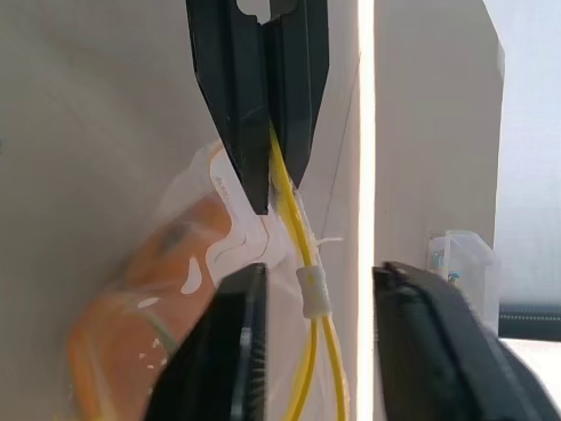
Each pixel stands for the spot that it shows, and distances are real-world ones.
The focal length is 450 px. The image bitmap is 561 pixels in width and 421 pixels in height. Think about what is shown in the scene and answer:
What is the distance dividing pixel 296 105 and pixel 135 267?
127 millimetres

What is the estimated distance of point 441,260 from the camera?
0.48 meters

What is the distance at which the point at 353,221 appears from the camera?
1.246ft

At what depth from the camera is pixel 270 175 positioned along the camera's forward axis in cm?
12.4

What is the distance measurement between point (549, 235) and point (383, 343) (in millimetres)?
963

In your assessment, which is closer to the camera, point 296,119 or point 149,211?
point 296,119

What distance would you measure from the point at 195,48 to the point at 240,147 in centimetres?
2.6

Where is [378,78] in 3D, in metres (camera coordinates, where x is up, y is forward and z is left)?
(0.125, 0.429, -0.093)

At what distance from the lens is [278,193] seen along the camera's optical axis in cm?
12.4

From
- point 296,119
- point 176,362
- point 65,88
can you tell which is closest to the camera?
point 176,362

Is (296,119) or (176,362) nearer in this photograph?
(176,362)

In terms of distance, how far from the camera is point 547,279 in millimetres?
870

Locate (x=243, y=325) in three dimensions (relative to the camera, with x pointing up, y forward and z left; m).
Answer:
(-0.018, 0.071, 0.006)

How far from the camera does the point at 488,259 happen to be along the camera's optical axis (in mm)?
528

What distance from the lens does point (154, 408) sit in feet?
0.20

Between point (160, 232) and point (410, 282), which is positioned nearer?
point (410, 282)

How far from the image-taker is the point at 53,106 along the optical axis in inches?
7.35

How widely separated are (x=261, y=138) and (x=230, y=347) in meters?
0.06

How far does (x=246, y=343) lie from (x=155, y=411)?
1.6cm

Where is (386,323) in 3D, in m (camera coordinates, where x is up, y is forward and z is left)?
(-0.021, 0.082, -0.020)

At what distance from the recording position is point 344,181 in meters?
0.37

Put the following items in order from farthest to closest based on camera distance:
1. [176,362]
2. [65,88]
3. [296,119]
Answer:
[65,88]
[296,119]
[176,362]

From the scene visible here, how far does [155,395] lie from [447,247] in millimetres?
465
